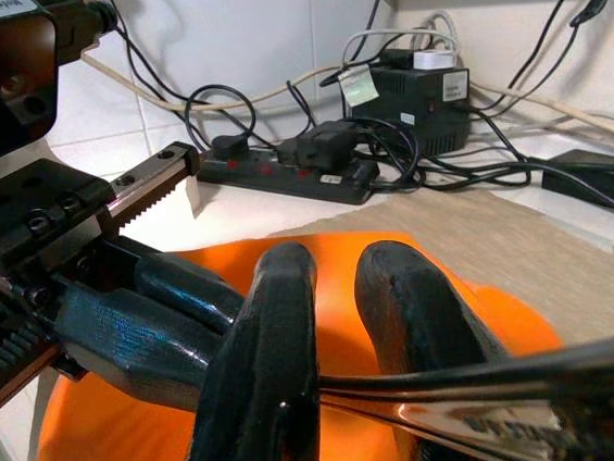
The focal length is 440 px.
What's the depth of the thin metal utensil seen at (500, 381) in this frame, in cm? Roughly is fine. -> The thin metal utensil seen at (500, 381) has a depth from the camera of 6cm.
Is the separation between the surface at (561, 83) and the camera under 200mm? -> no
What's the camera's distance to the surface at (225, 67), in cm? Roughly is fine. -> From the lens, the surface at (225, 67) is about 65cm away.
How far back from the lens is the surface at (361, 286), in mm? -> Seen from the camera, the surface at (361, 286) lies at a depth of 100mm.
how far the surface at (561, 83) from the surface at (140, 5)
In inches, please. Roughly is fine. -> The vector from the surface at (561, 83) to the surface at (140, 5) has a length of 21in.
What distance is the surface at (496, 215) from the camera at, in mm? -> The surface at (496, 215) appears at a camera distance of 418mm.
